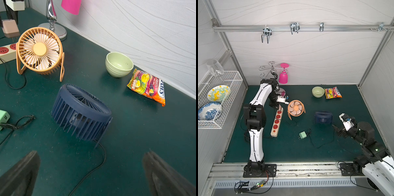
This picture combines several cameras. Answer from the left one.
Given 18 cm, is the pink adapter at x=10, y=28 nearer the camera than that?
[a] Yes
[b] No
b
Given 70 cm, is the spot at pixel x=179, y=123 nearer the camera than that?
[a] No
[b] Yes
b
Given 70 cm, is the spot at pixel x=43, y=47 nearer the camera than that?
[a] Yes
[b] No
a
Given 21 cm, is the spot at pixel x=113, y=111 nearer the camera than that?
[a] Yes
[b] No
b
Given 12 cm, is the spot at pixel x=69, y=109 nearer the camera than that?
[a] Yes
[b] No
b
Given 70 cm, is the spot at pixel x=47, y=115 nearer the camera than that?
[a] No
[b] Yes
b
